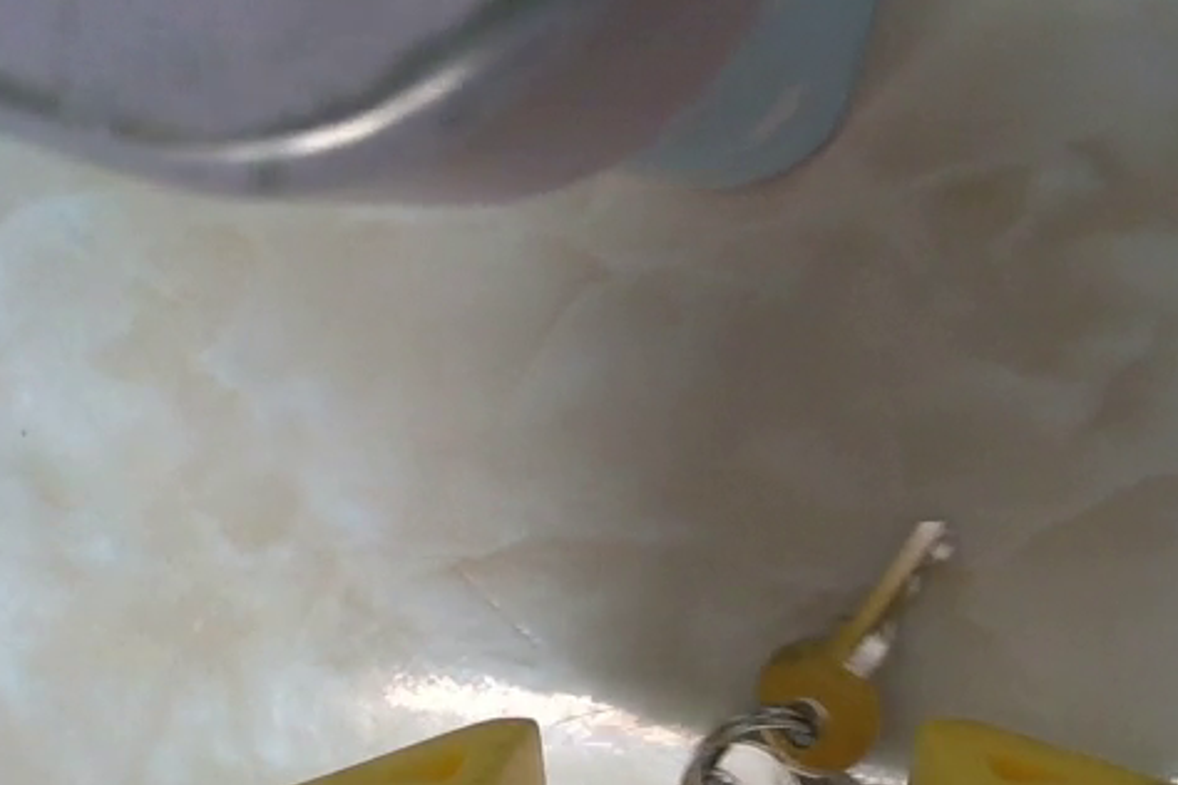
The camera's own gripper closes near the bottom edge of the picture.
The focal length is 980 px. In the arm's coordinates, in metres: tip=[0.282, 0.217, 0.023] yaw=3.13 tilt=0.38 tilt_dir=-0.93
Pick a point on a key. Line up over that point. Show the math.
Key: at (823, 674)
Going straight down, the gripper lands at: (753, 709)
Gap right in the picture ≈ 0.007 m
Gap up in the picture ≈ 0.005 m
Picture right, in the arm's axes = (cos(yaw), sin(yaw)) = (cos(3.13), sin(3.13)) = (-1.000, 0.012)
Picture up, in the arm's axes = (-sin(yaw), cos(yaw)) = (-0.012, -1.000)
Move = gap right * picture right + gap up * picture up = 0.007 * (-1.000, 0.012) + 0.005 * (-0.012, -1.000) = (-0.007, -0.005) m
Target = tip + move = (0.282, 0.217) + (-0.007, -0.005) = (0.275, 0.212) m
Distance to move = sqrt((-0.007)^2 + (-0.005)^2) = 0.009 m
Lined up already (within 0.02 m)? 0.009 < 0.02, so yes
